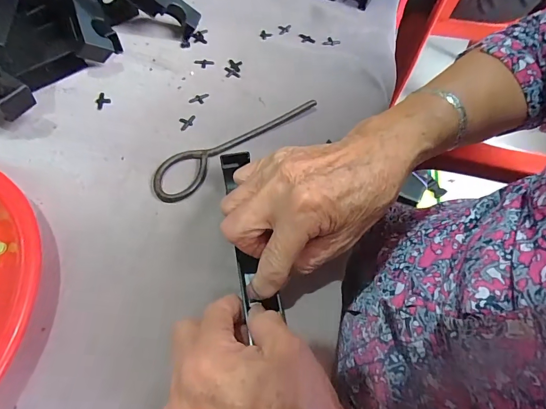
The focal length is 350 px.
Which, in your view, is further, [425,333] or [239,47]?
[239,47]

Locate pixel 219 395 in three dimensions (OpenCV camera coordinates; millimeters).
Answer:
(-24, 86, 158)

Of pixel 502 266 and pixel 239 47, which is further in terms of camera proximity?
pixel 239 47

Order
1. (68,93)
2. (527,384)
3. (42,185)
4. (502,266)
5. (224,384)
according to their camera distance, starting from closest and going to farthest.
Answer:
(224,384) → (527,384) → (502,266) → (42,185) → (68,93)

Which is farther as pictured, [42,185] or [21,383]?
[42,185]

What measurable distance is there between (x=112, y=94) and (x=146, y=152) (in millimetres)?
88

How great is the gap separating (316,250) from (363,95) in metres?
0.216

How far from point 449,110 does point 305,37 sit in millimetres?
228

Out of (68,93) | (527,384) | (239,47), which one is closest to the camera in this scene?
(527,384)

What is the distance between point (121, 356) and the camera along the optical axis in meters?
0.230

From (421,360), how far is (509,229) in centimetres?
10.4

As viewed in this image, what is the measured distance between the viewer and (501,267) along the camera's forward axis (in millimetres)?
217

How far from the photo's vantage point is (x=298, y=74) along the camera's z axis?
1.257 ft

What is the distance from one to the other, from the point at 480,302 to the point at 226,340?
0.478ft

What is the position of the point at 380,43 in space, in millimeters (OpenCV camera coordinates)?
(125, -188, 412)

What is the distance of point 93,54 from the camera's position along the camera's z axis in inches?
13.99

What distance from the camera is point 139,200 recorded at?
0.297m

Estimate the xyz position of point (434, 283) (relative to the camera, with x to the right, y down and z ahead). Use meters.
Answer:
(0.112, 0.055, 0.243)

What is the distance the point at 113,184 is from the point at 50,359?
14.0 cm

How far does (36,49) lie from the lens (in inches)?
13.39

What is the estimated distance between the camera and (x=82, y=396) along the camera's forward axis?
22.1 centimetres

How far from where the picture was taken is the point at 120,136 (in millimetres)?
330

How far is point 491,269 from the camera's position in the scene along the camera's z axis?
0.214 m
